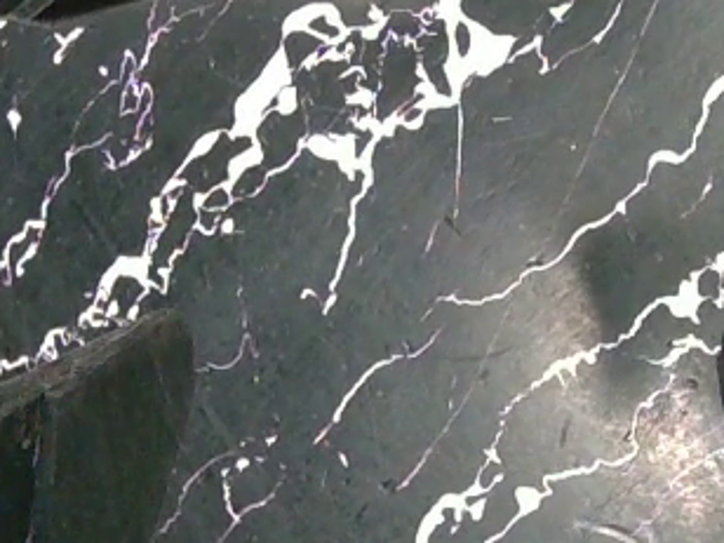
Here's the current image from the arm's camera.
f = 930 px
Compute the depth of point (x=685, y=170) in camera coordinates. Round it.
I'd estimate 22 centimeters.
Which is more close to camera, point (x=102, y=400) or point (x=694, y=356)?
Point (x=102, y=400), by the look of it.
Estimate how far from the lens point (x=694, y=523) is. Round it.
Its depth is about 23 centimeters.
Under 20 centimeters from the camera, point (x=170, y=31)?
no
What is the distance between the camera and point (x=412, y=55)? Round it.
Close to 26 centimeters.
